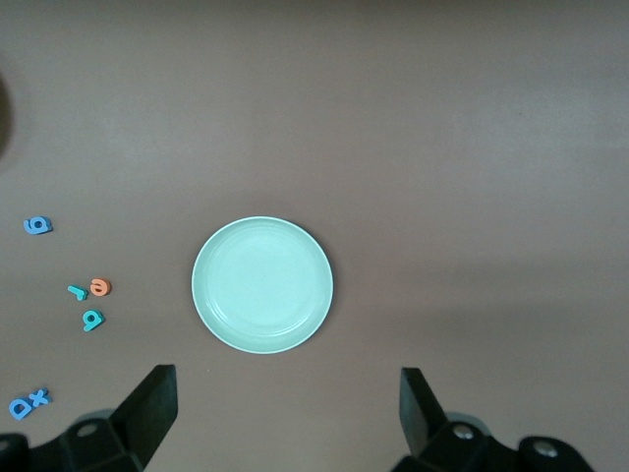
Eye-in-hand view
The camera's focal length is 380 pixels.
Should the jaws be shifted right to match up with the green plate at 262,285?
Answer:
no
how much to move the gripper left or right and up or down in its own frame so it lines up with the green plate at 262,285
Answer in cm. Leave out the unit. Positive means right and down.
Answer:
-6.4, 5.6
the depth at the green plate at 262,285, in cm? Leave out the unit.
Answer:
55.6
